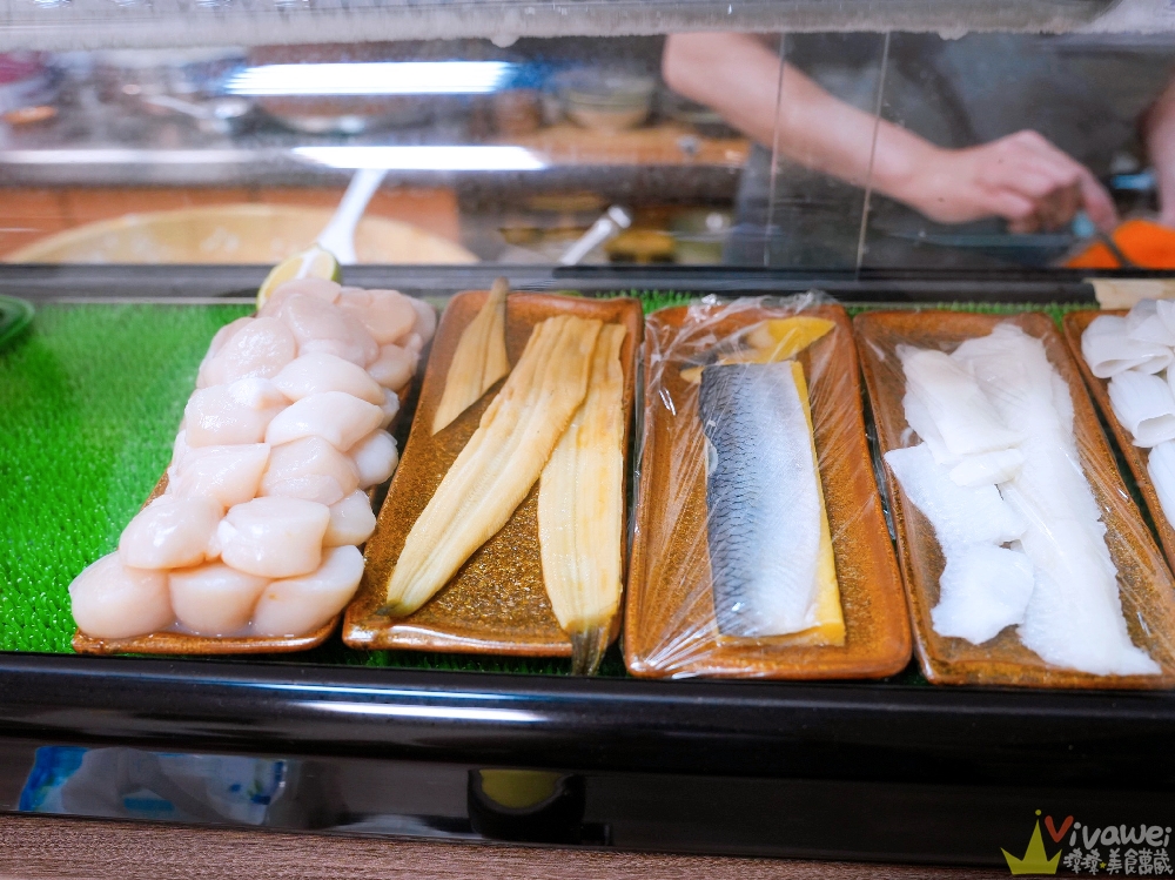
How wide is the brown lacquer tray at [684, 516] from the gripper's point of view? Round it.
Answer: 5 inches
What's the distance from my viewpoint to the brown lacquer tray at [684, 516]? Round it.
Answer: 23 inches
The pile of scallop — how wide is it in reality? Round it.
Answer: 4 inches
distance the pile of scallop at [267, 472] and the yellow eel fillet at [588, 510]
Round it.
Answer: 6 inches
